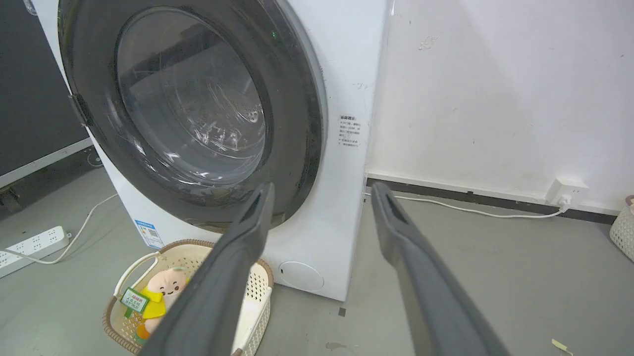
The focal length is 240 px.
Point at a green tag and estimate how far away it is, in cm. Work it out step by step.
Position in the image: (132, 299)
Edge pixels: (121, 298), (142, 311)
Span in pixels = √((142 − 121)² + (311 − 298)²) = 25 px
Physical span ≈ 5.0 cm
Distance from the camera = focal length × physical span / span in pixels = 240 × 5.0 / 25 = 48.0 cm
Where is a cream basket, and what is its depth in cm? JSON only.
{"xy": [184, 253], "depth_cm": 59.0}
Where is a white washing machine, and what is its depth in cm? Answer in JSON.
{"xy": [221, 85], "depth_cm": 41.7}
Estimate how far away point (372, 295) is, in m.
0.631
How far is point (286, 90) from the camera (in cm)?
30.2
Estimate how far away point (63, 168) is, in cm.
117.4
